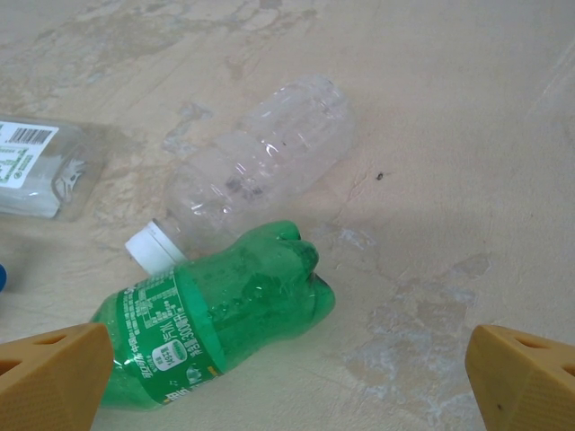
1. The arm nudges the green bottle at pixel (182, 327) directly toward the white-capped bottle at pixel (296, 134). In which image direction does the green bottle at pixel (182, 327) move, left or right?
right
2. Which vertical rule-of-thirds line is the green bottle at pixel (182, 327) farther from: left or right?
right
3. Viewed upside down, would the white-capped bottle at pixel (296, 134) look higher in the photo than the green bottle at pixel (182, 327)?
no
